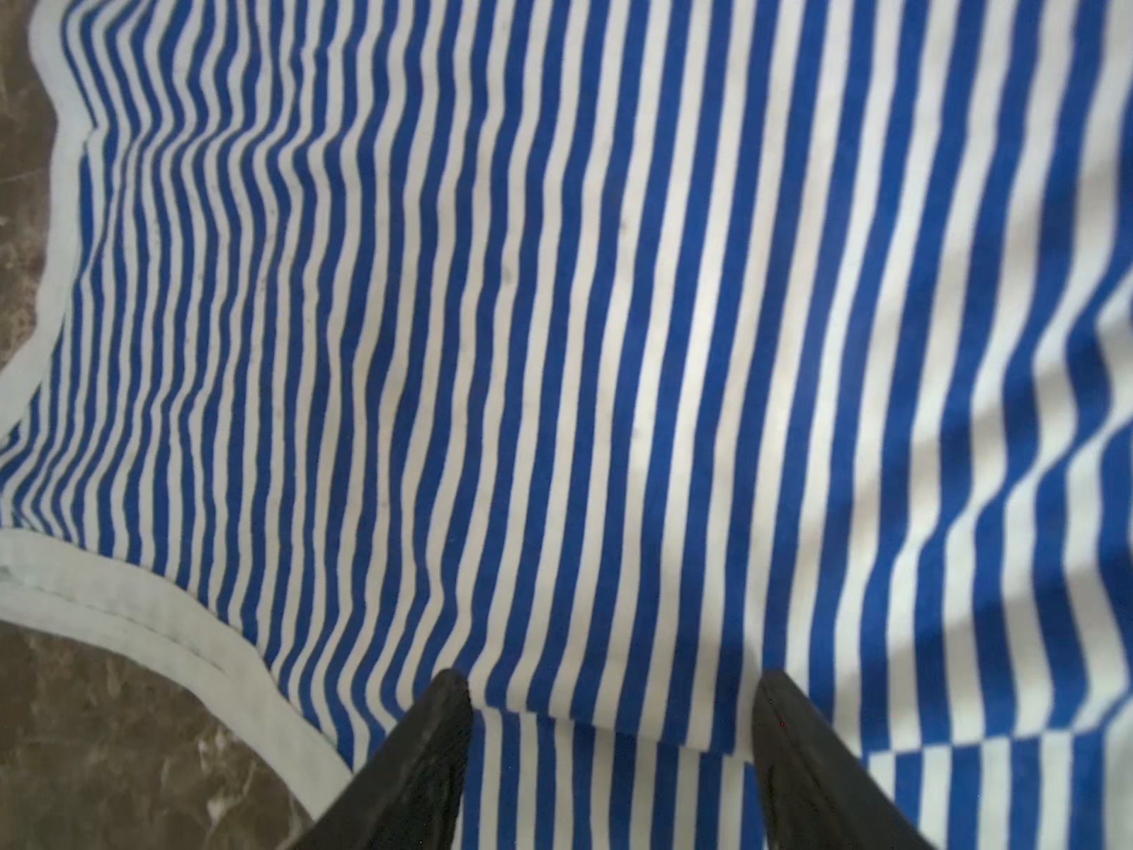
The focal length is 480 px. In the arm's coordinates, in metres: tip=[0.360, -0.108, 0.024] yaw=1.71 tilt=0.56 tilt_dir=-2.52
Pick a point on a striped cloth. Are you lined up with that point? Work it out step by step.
Striped cloth: at (618, 355)
Going straight down, the gripper lands at: (628, 660)
Gap right in the image: about -0.001 m
Gap up in the image: about 0.066 m
Image right, in the arm's axes = (cos(yaw), sin(yaw)) = (cos(1.71), sin(1.71)) = (-0.139, 0.990)
Image up, in the arm's axes = (-sin(yaw), cos(yaw)) = (-0.990, -0.139)
Move = gap right * image right + gap up * image up = -0.001 * (-0.139, 0.990) + 0.066 * (-0.990, -0.139) = (-0.065, -0.010) m
Target = tip + move = (0.360, -0.108) + (-0.065, -0.010) = (0.295, -0.118) m
Distance to move = sqrt((-0.065)^2 + (-0.010)^2) = 0.066 m
Lined up (within 0.02 m)? 0.066 >= 0.02, so no
